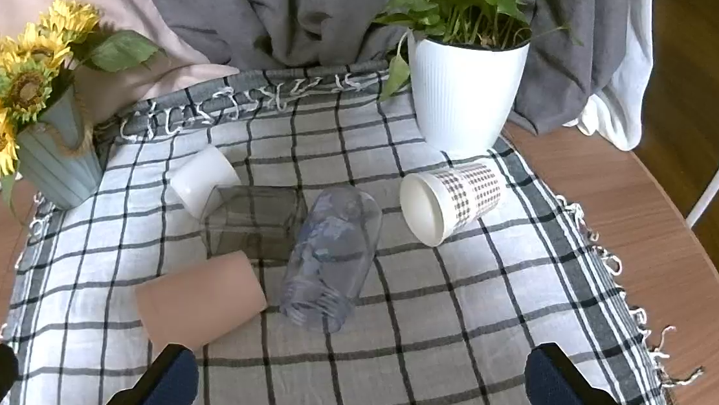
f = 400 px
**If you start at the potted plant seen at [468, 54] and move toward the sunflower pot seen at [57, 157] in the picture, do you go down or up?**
down

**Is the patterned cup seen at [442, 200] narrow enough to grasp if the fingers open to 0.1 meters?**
yep

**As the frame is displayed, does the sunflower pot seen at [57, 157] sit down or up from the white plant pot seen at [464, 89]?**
down

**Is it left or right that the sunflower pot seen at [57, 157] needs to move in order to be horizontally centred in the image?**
right

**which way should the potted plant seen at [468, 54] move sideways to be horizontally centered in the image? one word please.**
left

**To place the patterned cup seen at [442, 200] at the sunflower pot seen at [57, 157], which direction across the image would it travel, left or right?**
left

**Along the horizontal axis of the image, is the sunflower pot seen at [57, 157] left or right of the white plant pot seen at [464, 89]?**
left

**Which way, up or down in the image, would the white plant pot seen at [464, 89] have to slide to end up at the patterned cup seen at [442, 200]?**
down

